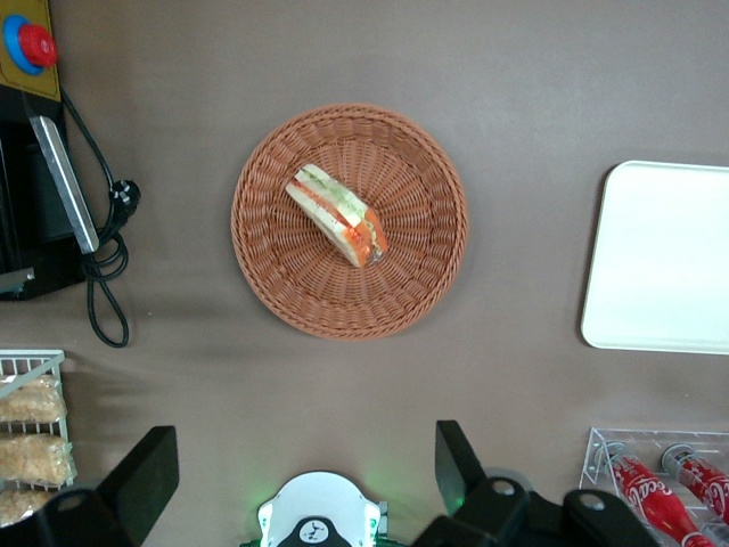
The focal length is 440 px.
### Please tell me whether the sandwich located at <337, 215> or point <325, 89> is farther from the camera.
Probably point <325, 89>.

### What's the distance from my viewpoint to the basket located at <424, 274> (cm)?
Its depth is about 59.0 centimetres.

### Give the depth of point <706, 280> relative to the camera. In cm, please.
Maybe 62.9 centimetres.

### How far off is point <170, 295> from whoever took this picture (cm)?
Somewhere near 61.5 centimetres.

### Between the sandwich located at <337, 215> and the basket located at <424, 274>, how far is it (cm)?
Close to 16.3 centimetres.

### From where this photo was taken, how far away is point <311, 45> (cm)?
Somewhere near 55.4 centimetres.

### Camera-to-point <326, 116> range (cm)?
About 52.1 centimetres from the camera.

